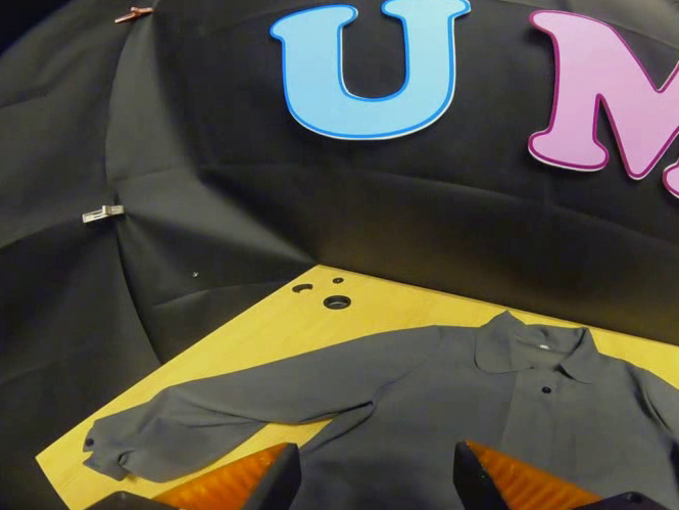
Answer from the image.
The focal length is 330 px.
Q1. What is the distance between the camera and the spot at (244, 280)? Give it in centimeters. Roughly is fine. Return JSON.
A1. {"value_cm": 82}

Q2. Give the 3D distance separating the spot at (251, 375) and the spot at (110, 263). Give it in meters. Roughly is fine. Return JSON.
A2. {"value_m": 0.55}

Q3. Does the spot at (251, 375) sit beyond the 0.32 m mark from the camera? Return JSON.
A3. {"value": true}

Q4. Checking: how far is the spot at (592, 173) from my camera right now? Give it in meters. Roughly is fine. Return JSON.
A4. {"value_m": 0.34}

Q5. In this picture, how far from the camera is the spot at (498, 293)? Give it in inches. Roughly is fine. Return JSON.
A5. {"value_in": 22}

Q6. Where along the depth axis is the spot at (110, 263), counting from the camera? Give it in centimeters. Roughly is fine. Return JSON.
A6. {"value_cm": 68}

